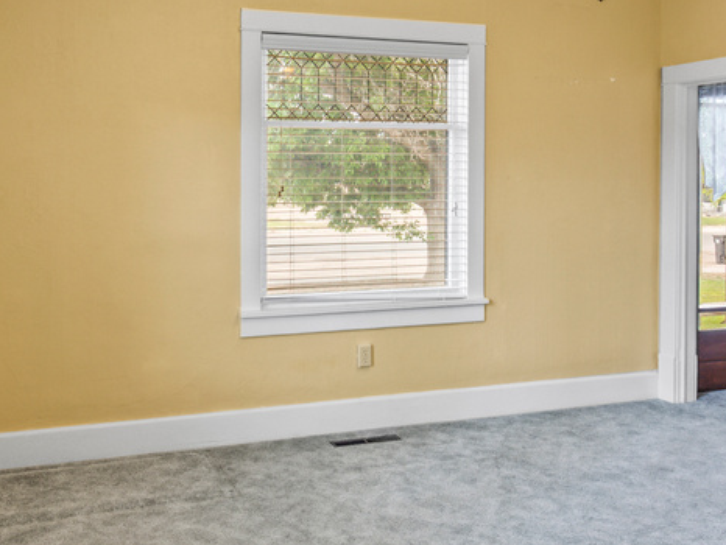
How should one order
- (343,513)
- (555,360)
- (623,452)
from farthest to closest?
(555,360) > (623,452) > (343,513)

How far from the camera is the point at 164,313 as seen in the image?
428 cm

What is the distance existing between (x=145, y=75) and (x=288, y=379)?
1.71 m

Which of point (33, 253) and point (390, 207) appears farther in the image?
point (390, 207)

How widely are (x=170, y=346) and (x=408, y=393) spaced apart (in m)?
1.35

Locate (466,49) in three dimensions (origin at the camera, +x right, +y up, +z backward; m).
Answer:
(0.56, 1.24, -4.84)

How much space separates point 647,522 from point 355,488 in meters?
1.17

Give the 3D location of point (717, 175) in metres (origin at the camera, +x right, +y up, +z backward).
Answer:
(2.29, 0.65, -5.87)

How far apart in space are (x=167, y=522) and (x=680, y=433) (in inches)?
110

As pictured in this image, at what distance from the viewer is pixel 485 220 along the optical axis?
4.98 m

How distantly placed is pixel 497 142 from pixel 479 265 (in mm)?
699

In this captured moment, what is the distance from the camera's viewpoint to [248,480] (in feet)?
12.9

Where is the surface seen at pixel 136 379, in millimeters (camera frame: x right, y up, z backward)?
(-1111, -515, -4249)

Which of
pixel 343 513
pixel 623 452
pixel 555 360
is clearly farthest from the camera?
pixel 555 360

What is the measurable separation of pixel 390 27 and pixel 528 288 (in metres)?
1.69

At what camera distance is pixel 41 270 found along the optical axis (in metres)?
4.04

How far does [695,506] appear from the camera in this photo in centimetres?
374

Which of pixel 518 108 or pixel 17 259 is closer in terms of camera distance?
pixel 17 259

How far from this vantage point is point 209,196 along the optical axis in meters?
4.31

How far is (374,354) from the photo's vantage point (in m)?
4.79

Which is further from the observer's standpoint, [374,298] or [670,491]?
[374,298]

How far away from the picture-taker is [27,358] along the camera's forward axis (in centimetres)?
404

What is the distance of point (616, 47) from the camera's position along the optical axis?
17.3ft
